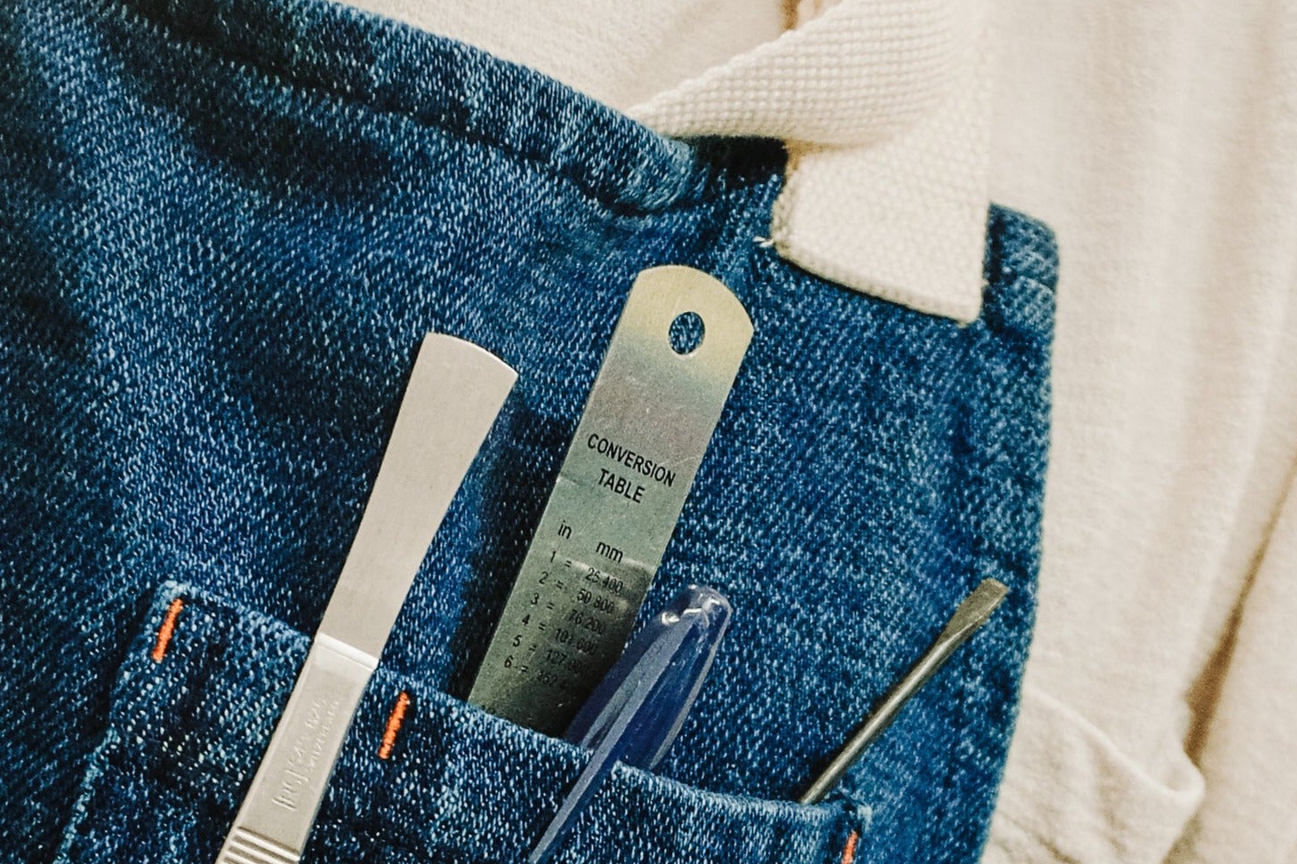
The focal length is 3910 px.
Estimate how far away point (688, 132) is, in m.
0.585
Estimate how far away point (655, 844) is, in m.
0.568
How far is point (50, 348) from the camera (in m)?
0.543
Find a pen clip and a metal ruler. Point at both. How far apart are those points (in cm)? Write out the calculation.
Pen clip: at (641, 700), depth ≈ 57.0 cm
Metal ruler: at (612, 498), depth ≈ 57.6 cm
Gap across the image ≈ 3.0 cm
Depth gap = 57.6 − 57.0 = 0.6 cm
Straight-line distance = √(gap across the image² + depth gap²) = √(3.0² + 0.6²) = 3.1 cm
